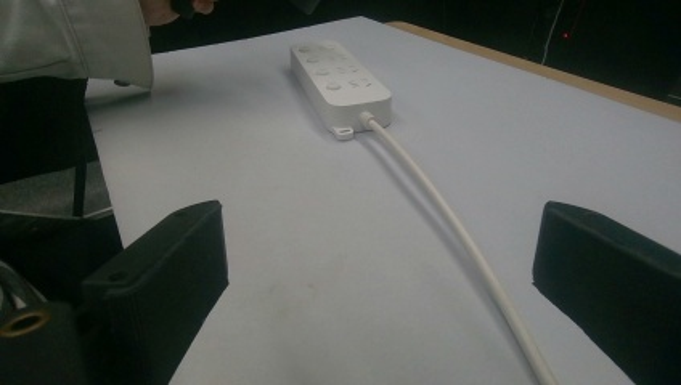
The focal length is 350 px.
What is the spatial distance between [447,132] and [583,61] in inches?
58.79

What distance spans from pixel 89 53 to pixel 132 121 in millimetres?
70

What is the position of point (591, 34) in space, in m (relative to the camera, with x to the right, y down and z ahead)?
(1.004, -0.629, 1.381)

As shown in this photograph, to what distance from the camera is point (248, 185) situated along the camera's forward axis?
0.908 ft

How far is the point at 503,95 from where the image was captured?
41.5cm

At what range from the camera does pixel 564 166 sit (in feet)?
1.00

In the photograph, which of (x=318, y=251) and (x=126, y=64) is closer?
(x=318, y=251)

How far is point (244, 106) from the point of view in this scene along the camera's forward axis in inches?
14.97

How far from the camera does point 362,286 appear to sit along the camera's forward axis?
0.674 ft

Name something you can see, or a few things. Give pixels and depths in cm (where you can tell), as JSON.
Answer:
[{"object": "strip", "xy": [341, 79], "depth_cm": 36.9}, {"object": "cable", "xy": [452, 220]}]

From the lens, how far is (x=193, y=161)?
30.1cm

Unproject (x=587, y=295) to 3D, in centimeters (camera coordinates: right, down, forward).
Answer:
(5.6, 2.3, 7.8)

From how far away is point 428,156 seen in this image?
0.31m

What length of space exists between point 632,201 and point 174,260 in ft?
1.08

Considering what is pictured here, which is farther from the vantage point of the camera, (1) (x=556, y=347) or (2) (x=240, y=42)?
(2) (x=240, y=42)

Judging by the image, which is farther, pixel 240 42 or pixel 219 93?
pixel 240 42

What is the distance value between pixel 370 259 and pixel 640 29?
1.63m

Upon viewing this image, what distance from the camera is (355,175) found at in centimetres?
28.8
